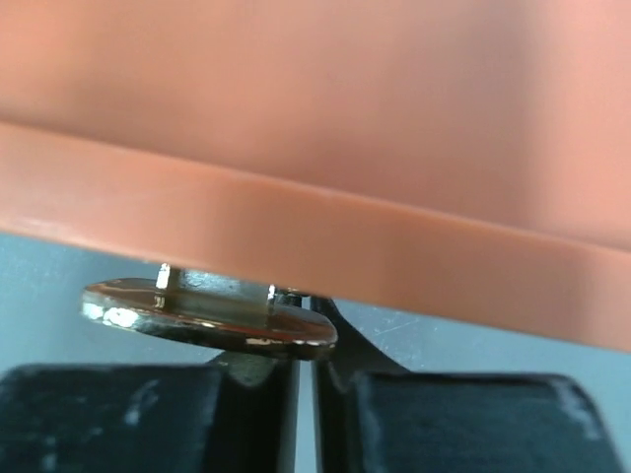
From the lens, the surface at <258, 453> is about 46 mm away.
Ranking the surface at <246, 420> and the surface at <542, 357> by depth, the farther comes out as the surface at <542, 357>.
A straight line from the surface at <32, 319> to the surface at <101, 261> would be 40 mm long.
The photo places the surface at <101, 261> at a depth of 172 mm.
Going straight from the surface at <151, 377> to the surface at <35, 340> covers 179 mm.
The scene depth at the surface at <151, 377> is 33 mm.
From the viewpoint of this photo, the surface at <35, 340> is 171 mm away.
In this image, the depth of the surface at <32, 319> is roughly 171 mm.
